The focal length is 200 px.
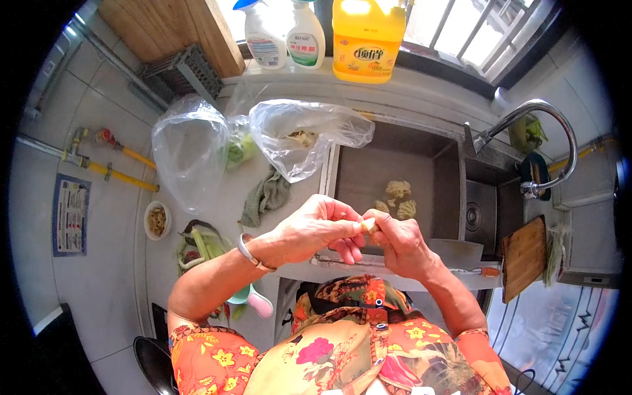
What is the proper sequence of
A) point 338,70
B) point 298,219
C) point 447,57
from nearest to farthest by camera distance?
point 298,219 → point 338,70 → point 447,57

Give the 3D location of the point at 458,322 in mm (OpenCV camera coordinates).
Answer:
(230, 191, 239)

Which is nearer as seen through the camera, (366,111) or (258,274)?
(258,274)

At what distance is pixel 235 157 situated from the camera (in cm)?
46.5

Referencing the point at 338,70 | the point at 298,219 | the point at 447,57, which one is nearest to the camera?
the point at 298,219

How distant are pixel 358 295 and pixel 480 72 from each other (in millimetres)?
809

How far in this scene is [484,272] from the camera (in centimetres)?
42.9

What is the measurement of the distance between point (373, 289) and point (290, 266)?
0.209m

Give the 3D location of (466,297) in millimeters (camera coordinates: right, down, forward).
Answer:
(236, 145, 242)

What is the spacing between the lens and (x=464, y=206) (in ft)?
1.574

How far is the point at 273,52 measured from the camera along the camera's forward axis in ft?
1.295

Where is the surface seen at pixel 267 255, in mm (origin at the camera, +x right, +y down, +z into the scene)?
(-58, 54, 218)

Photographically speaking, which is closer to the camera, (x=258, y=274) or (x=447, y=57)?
(x=258, y=274)

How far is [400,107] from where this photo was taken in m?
0.514

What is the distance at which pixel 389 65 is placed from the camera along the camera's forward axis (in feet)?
1.180

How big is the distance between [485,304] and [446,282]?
1.559 m

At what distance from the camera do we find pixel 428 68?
455mm

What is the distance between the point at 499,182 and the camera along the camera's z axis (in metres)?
0.609

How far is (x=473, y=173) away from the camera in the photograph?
639mm

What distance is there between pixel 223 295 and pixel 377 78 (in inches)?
21.03

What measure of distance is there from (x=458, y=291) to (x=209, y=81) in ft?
2.472

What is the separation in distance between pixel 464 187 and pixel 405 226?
0.398 meters

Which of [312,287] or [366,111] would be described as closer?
[312,287]
